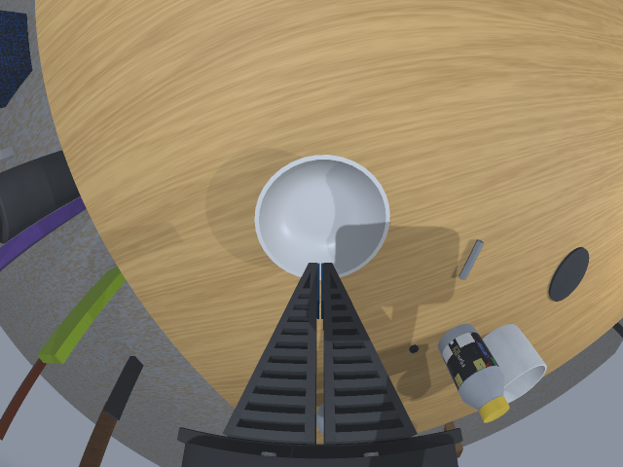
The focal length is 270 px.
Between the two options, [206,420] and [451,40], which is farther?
[206,420]

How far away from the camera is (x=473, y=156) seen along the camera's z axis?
18.8cm

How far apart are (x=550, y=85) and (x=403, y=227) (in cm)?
20.5

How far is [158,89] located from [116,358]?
2365mm

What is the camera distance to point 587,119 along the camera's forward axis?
163 mm

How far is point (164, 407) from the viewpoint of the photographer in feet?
6.380

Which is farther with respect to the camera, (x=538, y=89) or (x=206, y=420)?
(x=206, y=420)

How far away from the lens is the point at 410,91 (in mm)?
168

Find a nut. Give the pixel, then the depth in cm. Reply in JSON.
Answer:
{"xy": [414, 348], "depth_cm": 27.5}

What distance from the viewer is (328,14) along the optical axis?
0.472ft

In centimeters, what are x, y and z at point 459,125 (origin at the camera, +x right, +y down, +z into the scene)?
(11.5, -8.5, 17.8)

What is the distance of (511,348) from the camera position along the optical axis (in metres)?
0.245

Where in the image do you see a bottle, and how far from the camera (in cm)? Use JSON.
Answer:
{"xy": [474, 371], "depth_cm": 21.3}

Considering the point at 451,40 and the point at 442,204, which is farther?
the point at 442,204

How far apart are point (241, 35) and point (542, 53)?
0.847 ft

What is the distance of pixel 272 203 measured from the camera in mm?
189

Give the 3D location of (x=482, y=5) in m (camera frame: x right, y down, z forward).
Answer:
(0.134, -0.184, 0.131)

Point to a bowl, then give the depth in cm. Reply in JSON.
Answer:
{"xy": [322, 215], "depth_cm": 20.5}

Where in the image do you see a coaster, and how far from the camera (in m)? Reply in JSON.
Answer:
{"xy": [568, 274], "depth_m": 0.245}

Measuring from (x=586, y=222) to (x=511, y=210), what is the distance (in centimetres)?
15.6

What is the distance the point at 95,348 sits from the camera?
5.279ft

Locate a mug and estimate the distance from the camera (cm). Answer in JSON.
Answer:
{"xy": [515, 360], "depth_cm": 23.0}
